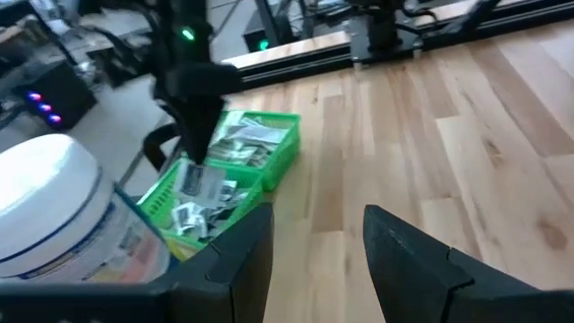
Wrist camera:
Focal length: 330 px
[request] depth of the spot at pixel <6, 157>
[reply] 10.5 inches, roughly.
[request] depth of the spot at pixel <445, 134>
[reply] 17.1 inches, roughly.
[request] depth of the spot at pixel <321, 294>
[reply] 12.9 inches, roughly.
